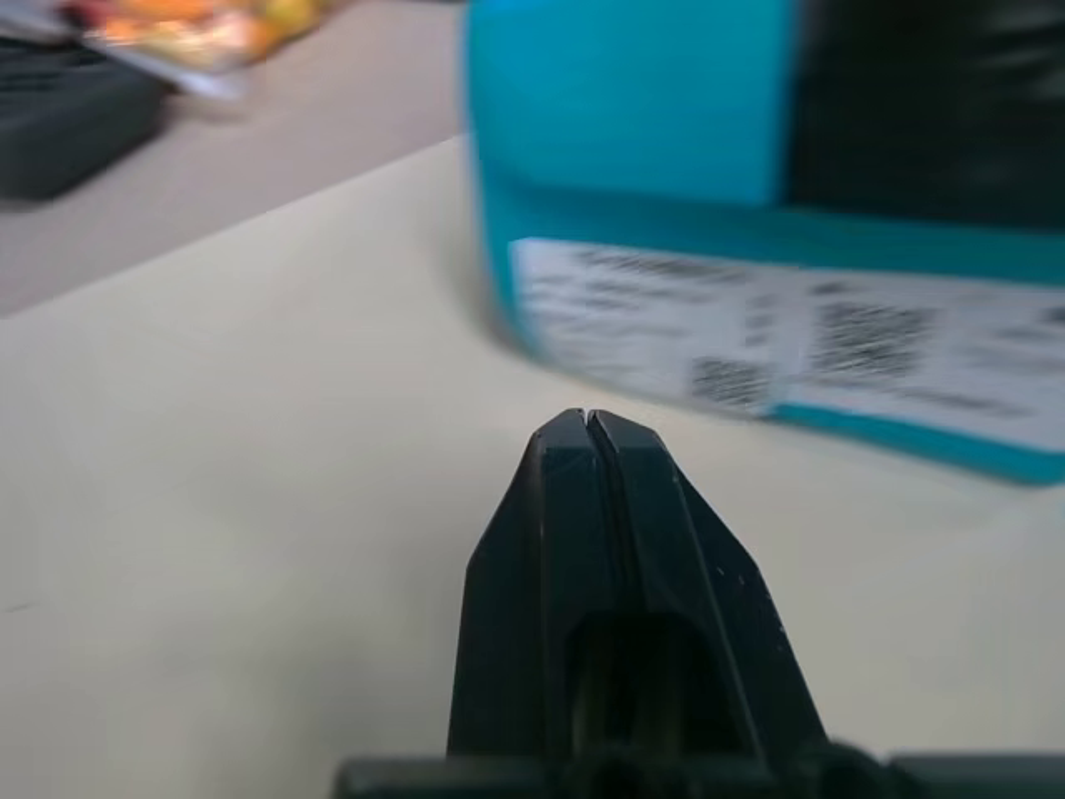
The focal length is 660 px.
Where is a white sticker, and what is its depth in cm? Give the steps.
Pixel: (671, 325)
Edge pixels: (519, 307), (782, 343)
Size in pixels = √((782 − 519)² + (343 − 307)²) = 265 px
Real size ≈ 5.4 cm
Distance = focal length × real size ÷ size in pixels = 660 × 5.4 ÷ 265 = 13.4 cm
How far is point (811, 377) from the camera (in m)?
0.129
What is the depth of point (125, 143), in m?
0.241
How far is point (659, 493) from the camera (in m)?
0.071
